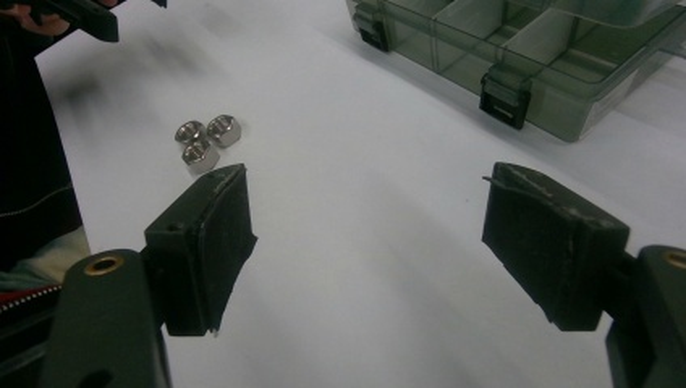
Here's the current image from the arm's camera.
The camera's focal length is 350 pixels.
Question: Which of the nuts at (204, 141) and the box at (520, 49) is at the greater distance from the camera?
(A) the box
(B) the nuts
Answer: B

